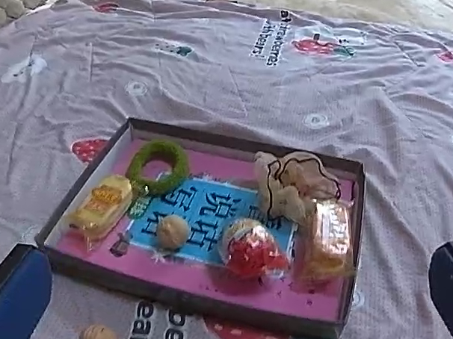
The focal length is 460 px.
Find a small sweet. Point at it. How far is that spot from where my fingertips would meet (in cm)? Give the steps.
Where the fingertips would meet: at (247, 241), depth ≈ 12.9 cm
Small sweet: at (249, 251), depth ≈ 39.7 cm
Forward = object depth − fingertip depth = 39.7 − 12.9 = 26.8 cm
Right of the fingertips ≈ 0.4 cm
Down from the fingertips ≈ 8.5 cm
Straight-line distance = √(forward² + right² + down²) = √(26.8² + 0.4² + 8.5²) = 28.1 cm
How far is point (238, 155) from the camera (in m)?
0.572
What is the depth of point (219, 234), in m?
0.472
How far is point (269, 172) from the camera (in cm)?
48.2
